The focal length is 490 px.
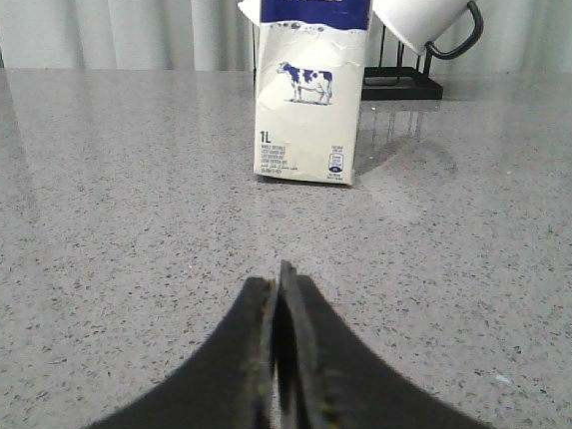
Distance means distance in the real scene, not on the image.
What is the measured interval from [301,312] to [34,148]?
0.413 metres

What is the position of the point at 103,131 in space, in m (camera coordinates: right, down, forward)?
(-0.180, -0.082, 0.478)

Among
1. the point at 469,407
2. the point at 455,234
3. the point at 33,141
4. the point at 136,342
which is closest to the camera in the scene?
the point at 469,407

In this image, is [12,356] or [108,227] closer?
[12,356]

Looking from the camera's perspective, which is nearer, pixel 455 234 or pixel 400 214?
pixel 455 234

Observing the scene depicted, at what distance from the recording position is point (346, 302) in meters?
0.241

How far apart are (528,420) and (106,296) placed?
0.190m

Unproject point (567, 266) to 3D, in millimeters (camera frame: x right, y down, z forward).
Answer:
(152, 28, 271)

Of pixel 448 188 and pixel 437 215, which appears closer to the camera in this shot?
pixel 437 215

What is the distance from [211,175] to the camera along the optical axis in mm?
381

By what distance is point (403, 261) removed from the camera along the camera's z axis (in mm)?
274

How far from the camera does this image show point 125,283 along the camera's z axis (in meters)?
0.254

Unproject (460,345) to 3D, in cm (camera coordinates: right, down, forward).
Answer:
(7.5, 5.6, 21.6)

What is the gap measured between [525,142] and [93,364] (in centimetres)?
40.7

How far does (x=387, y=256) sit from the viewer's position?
278 mm

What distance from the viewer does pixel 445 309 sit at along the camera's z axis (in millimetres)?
237

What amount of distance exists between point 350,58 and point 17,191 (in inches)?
9.99

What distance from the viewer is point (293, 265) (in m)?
0.269

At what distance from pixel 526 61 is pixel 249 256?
0.663m

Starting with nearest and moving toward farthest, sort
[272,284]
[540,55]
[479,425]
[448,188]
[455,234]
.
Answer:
[479,425]
[272,284]
[455,234]
[448,188]
[540,55]

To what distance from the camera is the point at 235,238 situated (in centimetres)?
29.5

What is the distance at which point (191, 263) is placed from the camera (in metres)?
0.270

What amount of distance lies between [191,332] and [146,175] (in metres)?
0.192
